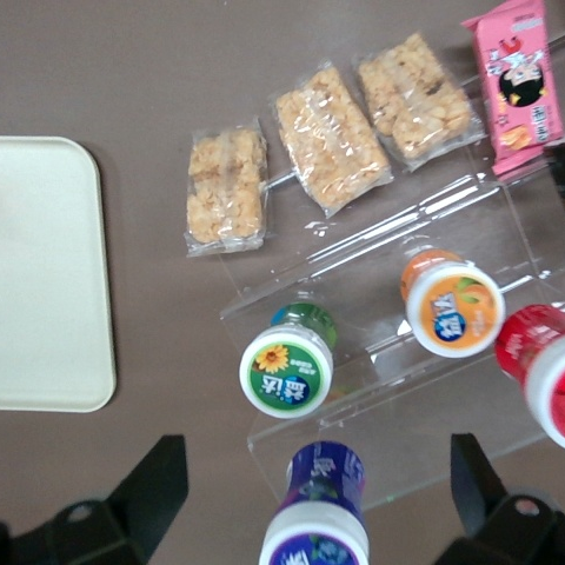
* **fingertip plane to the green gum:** 11.3 cm.
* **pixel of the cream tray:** (28, 272)
